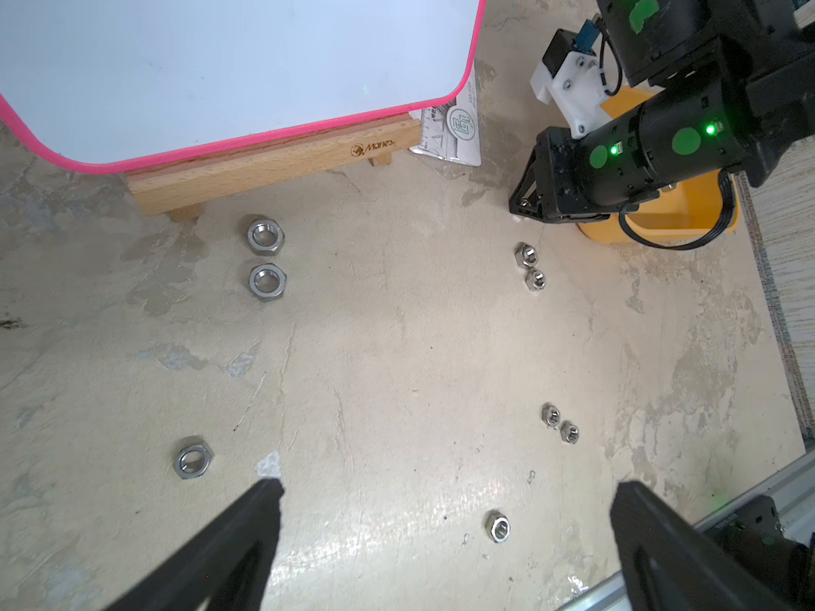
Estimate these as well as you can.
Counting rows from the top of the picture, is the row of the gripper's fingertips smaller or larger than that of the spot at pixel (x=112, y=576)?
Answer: smaller
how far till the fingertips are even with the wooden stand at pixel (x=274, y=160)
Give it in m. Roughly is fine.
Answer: about 0.17 m
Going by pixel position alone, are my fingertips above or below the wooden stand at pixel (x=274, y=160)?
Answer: below
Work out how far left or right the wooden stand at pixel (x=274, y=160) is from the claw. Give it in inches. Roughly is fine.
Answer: left 4 in
